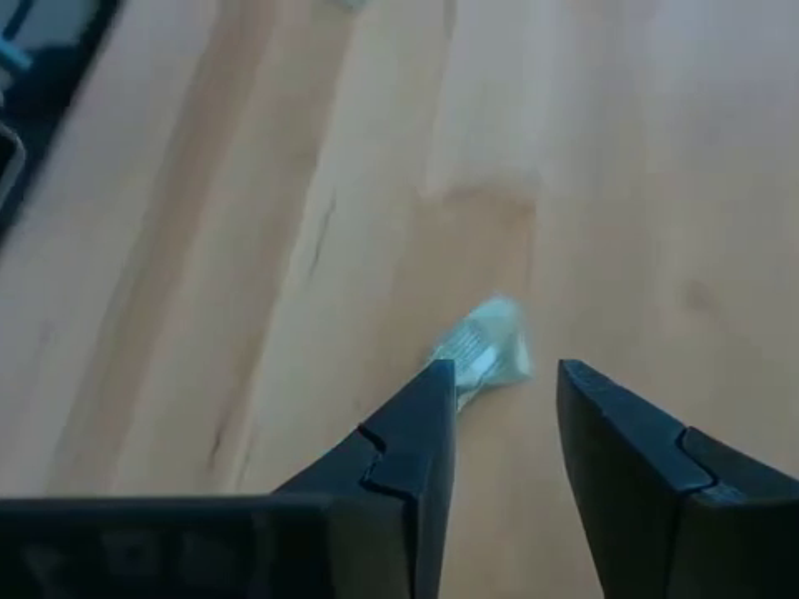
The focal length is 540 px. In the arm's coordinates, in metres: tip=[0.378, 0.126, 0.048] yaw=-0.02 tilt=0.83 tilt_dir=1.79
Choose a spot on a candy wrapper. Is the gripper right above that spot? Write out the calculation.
Candy wrapper: at (486, 346)
Where the gripper would land: (549, 438)
Error right in the picture ~ -0.017 m
Error up in the picture ~ 0.027 m
Picture right, in the arm's axes = (cos(yaw), sin(yaw)) = (cos(-0.02), sin(-0.02)) = (1.000, -0.020)
Picture up, in the arm's axes = (-sin(yaw), cos(yaw)) = (0.020, 1.000)
Move = error right * picture right + error up * picture up = -0.017 * (1.000, -0.020) + 0.027 * (0.020, 1.000) = (-0.016, 0.027) m
Target = tip + move = (0.378, 0.126) + (-0.016, 0.027) = (0.362, 0.153) m
Length of the move = sqrt((-0.016)**2 + 0.027**2) = 0.031 m
Lined up (within 0.02 m)? 0.031 >= 0.02, so no
